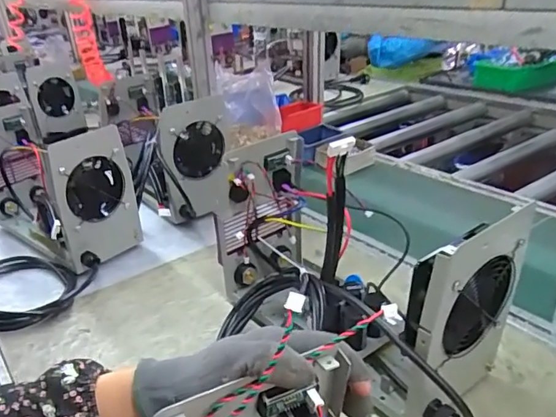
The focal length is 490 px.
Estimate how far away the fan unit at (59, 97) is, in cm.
151.6
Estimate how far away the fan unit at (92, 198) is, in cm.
85.8
